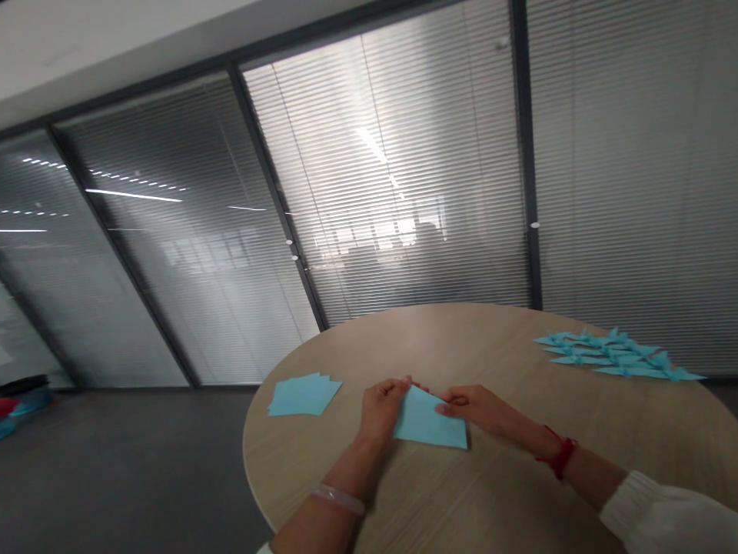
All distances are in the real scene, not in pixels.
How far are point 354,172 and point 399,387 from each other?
112.5 centimetres

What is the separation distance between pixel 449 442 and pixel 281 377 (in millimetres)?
434

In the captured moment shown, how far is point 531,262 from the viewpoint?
1.080 meters

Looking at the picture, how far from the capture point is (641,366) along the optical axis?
0.436m

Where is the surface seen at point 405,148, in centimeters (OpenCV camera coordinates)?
(15.5, -70.7, 102.1)

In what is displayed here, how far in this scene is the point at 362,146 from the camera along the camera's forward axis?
3.544ft

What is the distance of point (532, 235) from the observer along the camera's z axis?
3.405 feet

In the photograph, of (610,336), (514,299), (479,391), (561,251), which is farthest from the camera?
(514,299)

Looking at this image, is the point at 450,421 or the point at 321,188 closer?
the point at 450,421

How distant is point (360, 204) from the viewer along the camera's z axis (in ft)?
3.790

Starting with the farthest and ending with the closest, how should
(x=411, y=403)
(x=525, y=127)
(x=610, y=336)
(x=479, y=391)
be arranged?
(x=525, y=127)
(x=610, y=336)
(x=411, y=403)
(x=479, y=391)

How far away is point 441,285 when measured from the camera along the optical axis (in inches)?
47.52

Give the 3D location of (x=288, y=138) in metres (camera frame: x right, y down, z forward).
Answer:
(-0.361, -0.829, 1.132)

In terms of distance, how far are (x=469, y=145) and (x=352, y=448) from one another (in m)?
1.294

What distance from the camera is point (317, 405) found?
481 millimetres

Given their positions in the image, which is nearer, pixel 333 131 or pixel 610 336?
pixel 610 336

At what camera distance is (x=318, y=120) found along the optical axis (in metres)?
1.061

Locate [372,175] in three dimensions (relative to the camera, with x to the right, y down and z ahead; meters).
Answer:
(0.017, -0.600, 1.095)

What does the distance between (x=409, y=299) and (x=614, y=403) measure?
911mm

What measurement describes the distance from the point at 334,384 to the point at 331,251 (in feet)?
3.133

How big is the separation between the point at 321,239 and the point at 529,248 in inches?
38.98

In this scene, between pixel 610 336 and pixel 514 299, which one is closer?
pixel 610 336

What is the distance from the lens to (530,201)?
101.6 cm
